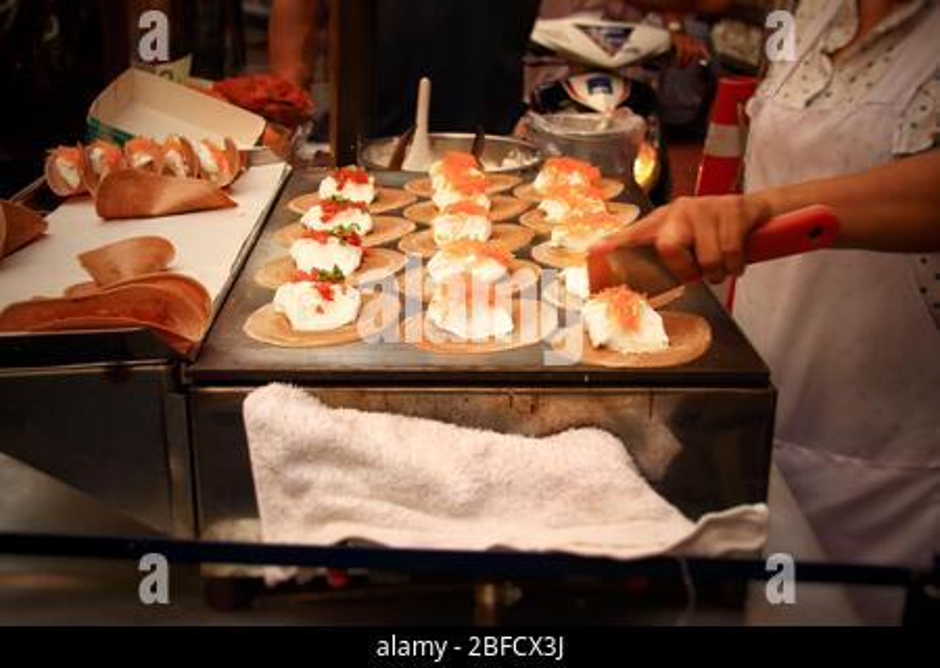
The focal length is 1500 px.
Seen from the camera, the white towel at pixel 462,485 lies at a depth of 1092 millimeters.
The camera's distance to the small bowl at pixel 443,142 comes out to 1790 millimeters.
Subtracting the depth of the red handled spatula at pixel 755,251 from that of the paper box at pixel 168,113 gives 643 millimeters.
The distance between the lens and the spot at pixel 72,115 is 1898 millimeters.
The actual distance between the white towel at pixel 462,485 and the flat metal griddle at pixel 429,366 is close to 112 millimeters.
In this image, the depth of the flat metal griddle at pixel 429,366 is roughly 1159 millimeters.
